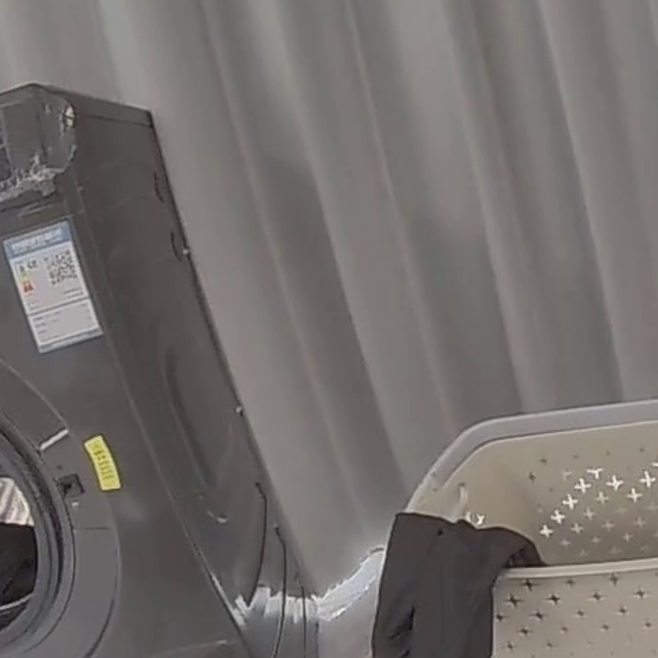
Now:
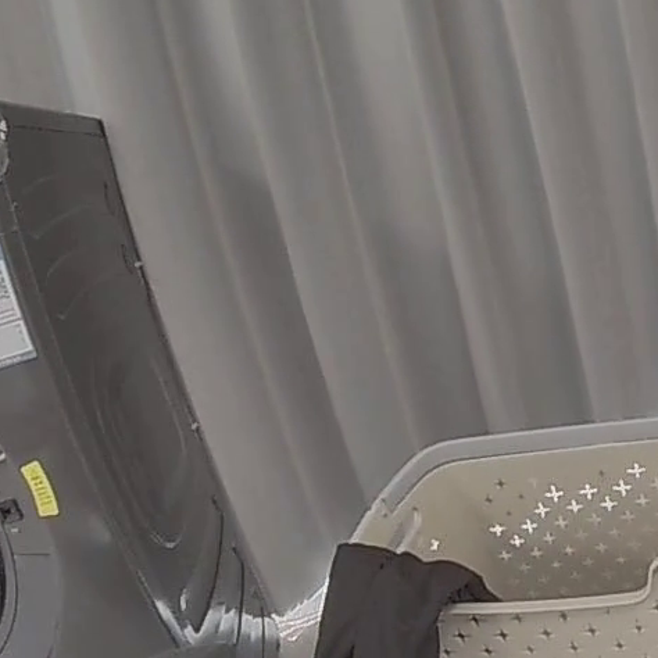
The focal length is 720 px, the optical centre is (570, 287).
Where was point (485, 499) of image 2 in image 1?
[528, 475]
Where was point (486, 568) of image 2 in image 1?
[535, 537]
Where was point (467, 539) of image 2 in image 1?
[512, 513]
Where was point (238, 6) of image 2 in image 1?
[283, 2]
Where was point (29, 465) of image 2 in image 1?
[93, 440]
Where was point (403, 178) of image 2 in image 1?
[442, 169]
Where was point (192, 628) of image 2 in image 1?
[242, 604]
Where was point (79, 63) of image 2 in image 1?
[127, 56]
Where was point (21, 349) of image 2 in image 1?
[88, 327]
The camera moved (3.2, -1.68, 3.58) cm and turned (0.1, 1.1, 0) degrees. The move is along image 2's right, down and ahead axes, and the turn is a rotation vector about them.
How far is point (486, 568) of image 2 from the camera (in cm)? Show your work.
Same point in image 1: (535, 537)
Lens distortion: too large to triangulate
Depth by eye: about 84.8 cm
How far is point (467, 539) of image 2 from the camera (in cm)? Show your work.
Same point in image 1: (512, 513)
Lens distortion: too large to triangulate
Depth by eye: about 82.8 cm
